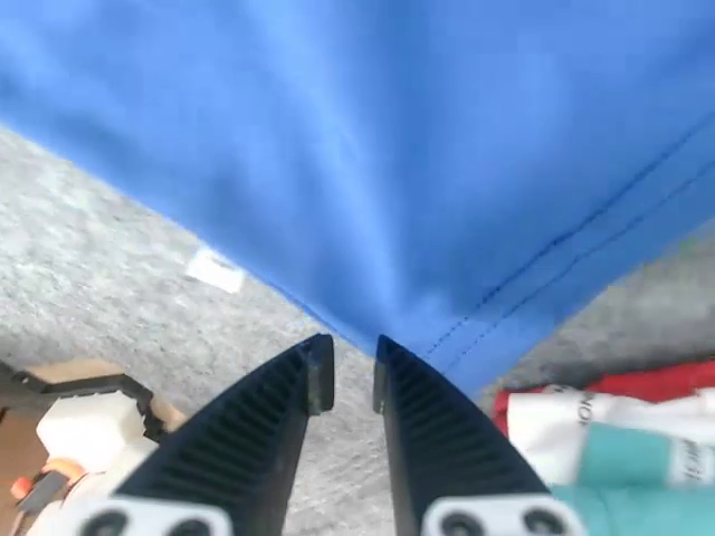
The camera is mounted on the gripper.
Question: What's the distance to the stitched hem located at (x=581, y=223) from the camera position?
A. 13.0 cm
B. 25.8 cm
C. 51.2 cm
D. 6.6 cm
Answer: A.

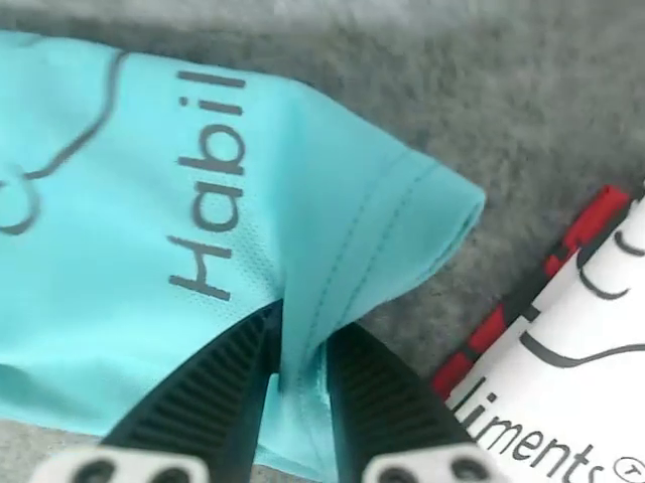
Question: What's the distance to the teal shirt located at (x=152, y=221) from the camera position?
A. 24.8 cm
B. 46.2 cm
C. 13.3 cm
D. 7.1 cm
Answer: C.

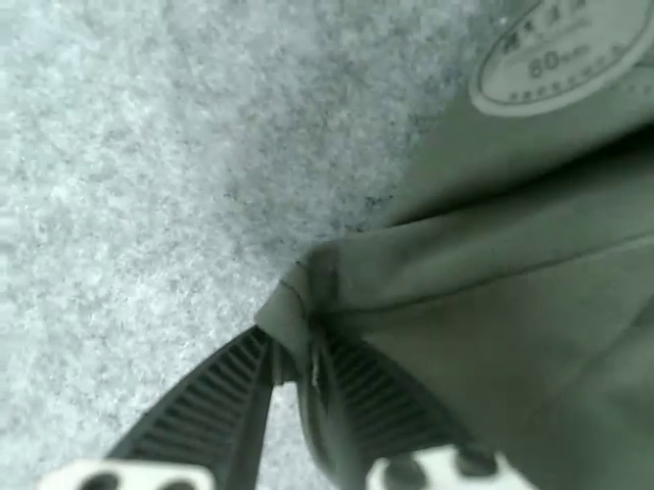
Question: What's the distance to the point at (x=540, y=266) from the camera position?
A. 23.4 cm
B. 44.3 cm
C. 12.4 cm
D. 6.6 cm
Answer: C.

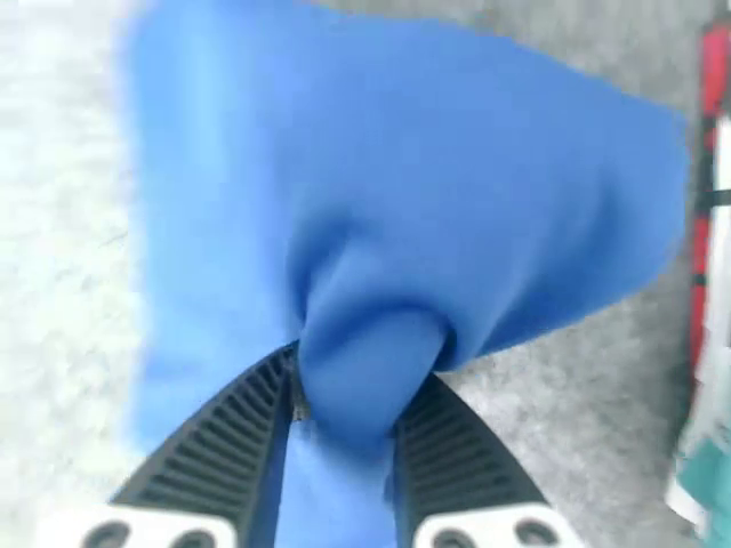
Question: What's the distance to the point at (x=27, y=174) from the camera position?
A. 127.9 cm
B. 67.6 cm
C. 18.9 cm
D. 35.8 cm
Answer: C.

